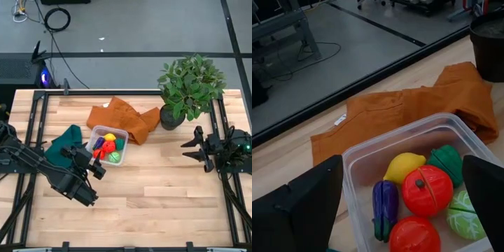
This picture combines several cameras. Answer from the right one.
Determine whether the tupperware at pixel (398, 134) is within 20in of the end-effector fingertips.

yes

